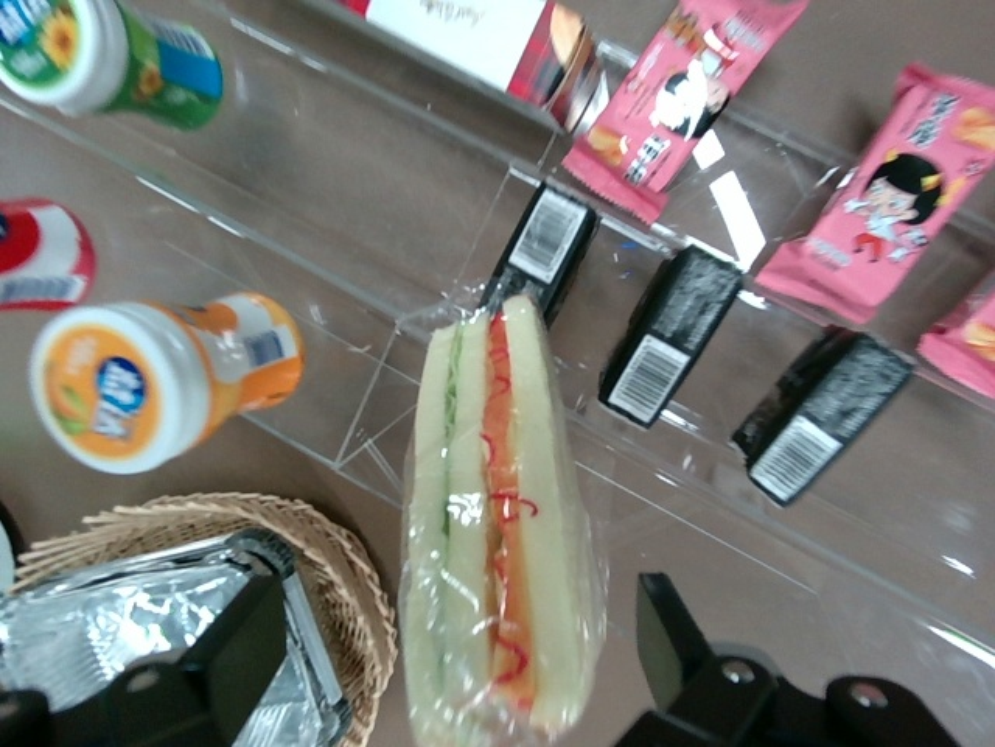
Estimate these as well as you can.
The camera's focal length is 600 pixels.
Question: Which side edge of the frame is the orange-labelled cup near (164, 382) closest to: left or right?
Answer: left

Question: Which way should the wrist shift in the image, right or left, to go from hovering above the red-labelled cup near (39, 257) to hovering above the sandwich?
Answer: right

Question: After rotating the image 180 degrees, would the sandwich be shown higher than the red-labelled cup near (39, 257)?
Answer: yes

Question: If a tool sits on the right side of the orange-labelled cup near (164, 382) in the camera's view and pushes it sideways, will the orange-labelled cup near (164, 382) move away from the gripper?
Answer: yes

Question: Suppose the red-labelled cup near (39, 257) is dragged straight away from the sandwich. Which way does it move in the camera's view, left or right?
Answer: left

